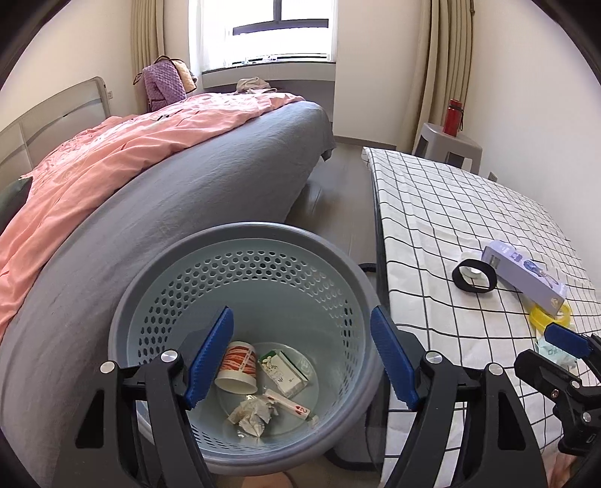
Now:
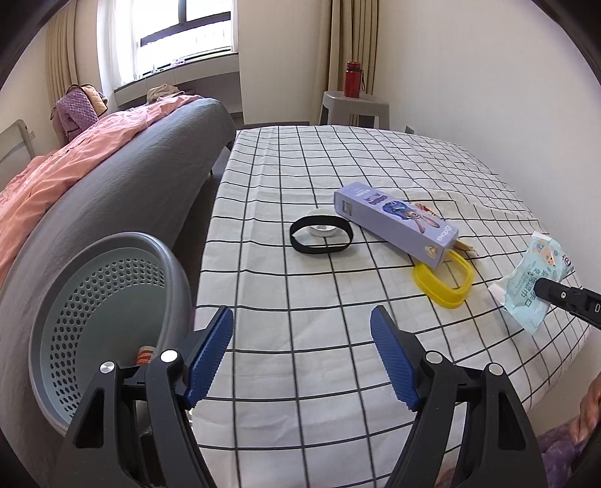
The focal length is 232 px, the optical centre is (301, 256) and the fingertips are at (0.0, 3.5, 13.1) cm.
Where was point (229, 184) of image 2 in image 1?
[390, 206]
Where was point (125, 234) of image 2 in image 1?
[276, 226]
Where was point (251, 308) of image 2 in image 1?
[437, 332]
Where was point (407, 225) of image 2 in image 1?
[542, 280]
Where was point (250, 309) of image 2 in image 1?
[437, 333]
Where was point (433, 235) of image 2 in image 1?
[557, 290]
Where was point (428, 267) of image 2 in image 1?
[549, 315]
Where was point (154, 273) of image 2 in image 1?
[301, 274]
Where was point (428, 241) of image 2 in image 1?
[554, 295]
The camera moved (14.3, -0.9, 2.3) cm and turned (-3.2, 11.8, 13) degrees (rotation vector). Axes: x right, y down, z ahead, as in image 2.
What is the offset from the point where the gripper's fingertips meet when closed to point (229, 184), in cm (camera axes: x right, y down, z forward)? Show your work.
Same point in image 1: (390, 206)
Lens distortion: too large to triangulate
Estimated depth ≈ 30.8 cm
Right of the camera ≈ -10.3 cm
Down from the camera ≈ -10.2 cm
Offset = (right, down, depth) − fingertips = (-10.3, -10.2, 30.8) − (0.0, 3.5, 13.1) = (-10.3, -13.7, 17.7) cm
Between the fingers? no
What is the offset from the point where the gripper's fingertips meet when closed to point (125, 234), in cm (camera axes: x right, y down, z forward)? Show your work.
Same point in image 1: (276, 226)
Lens distortion: too large to triangulate
Estimated depth ≈ 23.3 cm
Right of the camera ≈ -22.6 cm
Down from the camera ≈ -2.8 cm
Offset = (right, down, depth) − fingertips = (-22.6, -2.8, 23.3) − (0.0, 3.5, 13.1) = (-22.6, -6.3, 10.2) cm
Between the fingers? no
